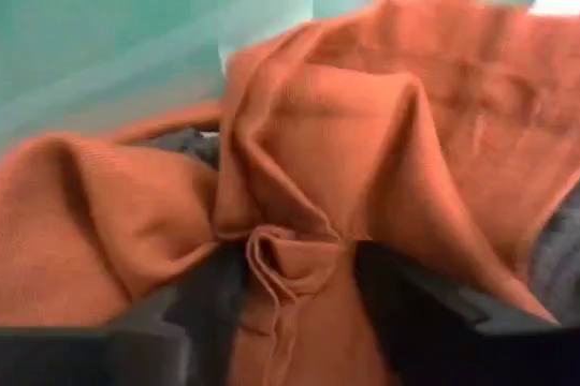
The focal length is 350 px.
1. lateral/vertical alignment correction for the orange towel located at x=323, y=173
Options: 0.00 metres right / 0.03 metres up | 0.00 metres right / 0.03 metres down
0.00 metres right / 0.03 metres up
